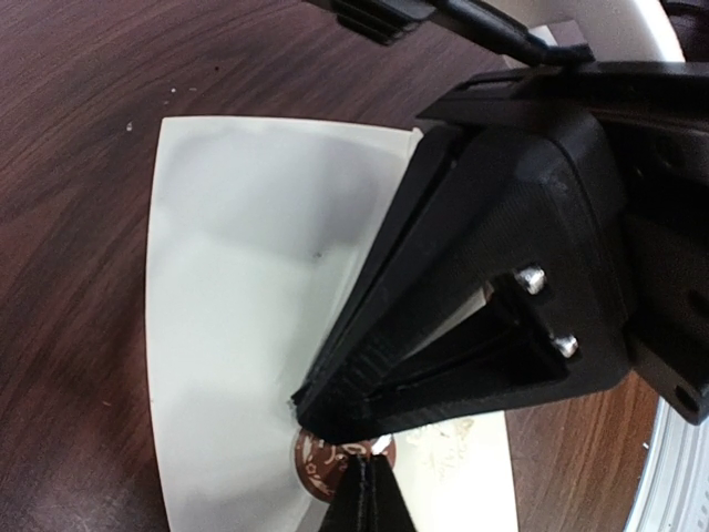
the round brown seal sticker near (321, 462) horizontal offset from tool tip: left by 0.5 inches
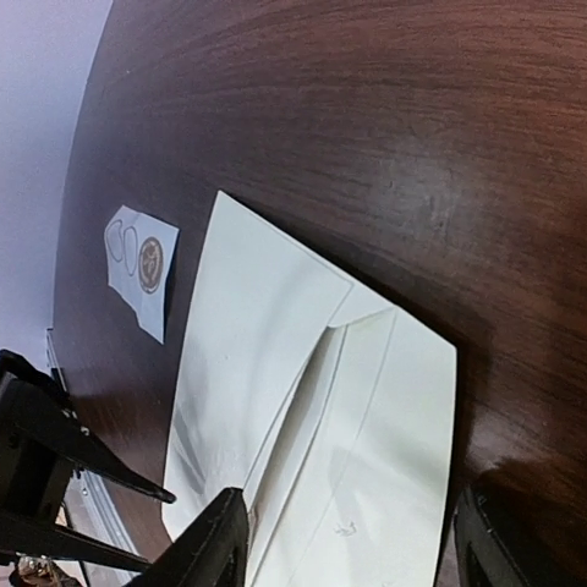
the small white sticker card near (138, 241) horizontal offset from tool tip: left by 5.1 inches
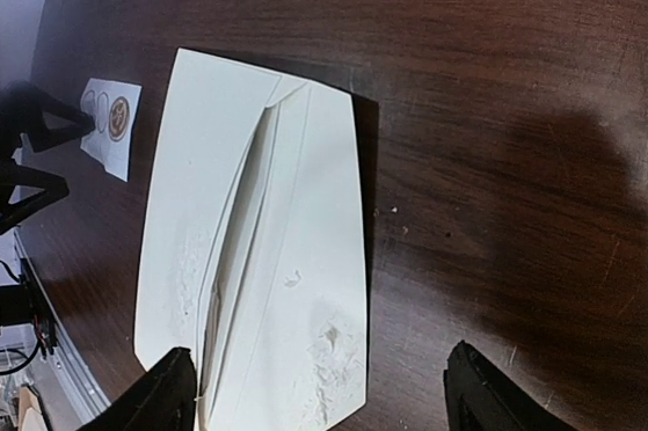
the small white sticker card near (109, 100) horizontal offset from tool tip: left by 6.3 inches
